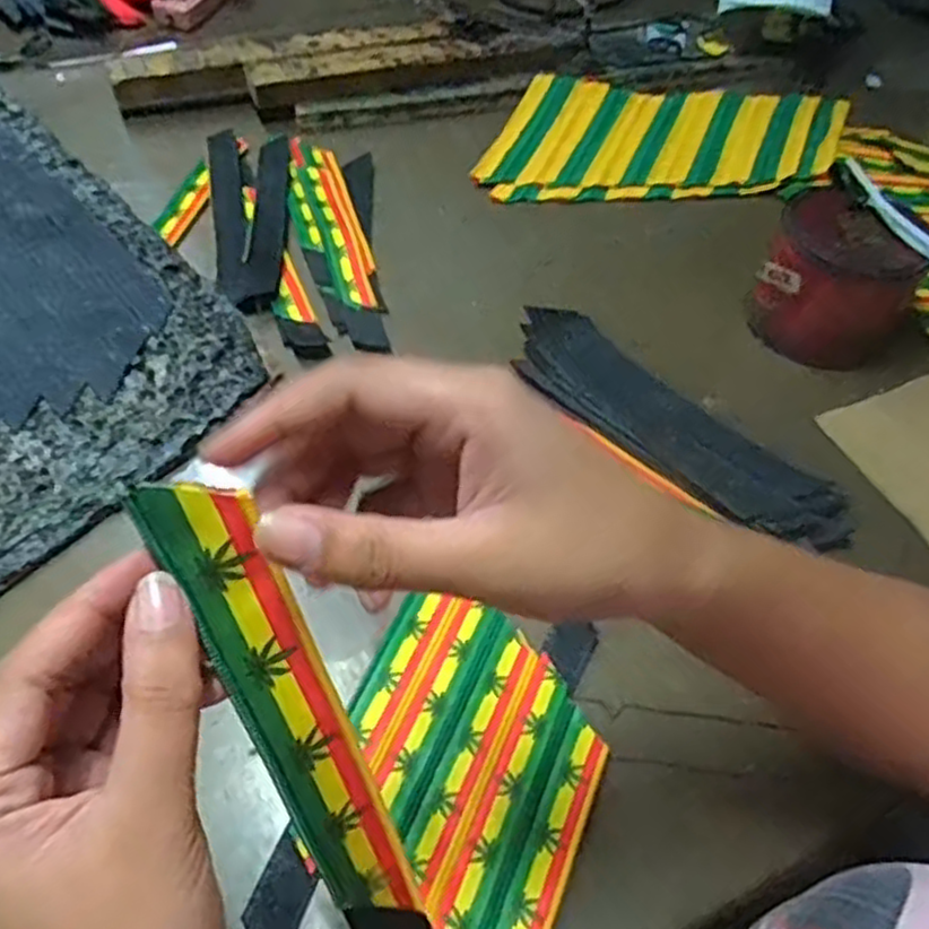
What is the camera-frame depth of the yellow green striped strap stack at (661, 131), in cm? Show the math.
Edges: (495, 138), (842, 134)
Physical span across the line of sight ≈ 32.9 cm
Apparent span = √((842 − 495)² + (138 − 134)²) = 347 px
Focal length ≈ 800 px
Depth = focal length × physical span / apparent span = 800 × 32.9 / 347 = 75.9 cm
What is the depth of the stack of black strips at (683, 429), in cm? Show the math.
Edges: (520, 324), (848, 547)
Physical span across the line of sight ≈ 26.3 cm
Apparent span = √((848 − 520)² + (547 − 324)²) = 397 px
Depth = focal length × physical span / apparent span = 800 × 26.3 / 397 = 53.0 cm
